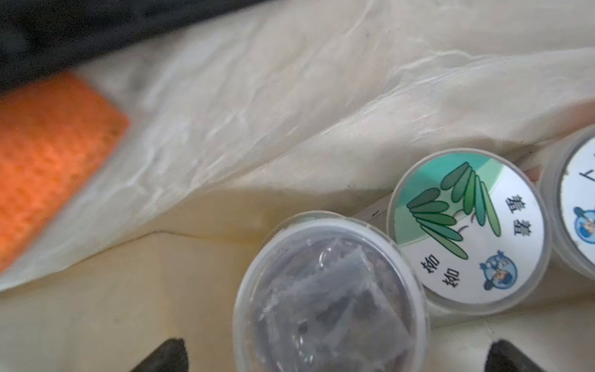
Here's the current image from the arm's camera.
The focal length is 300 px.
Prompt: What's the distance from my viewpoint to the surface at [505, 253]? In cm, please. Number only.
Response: 14.5

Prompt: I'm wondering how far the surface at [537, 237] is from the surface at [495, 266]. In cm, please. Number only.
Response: 2.5

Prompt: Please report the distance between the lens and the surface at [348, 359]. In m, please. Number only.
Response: 0.103

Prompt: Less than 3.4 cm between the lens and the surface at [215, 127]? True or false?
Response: False.

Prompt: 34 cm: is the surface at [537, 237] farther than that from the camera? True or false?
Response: False.

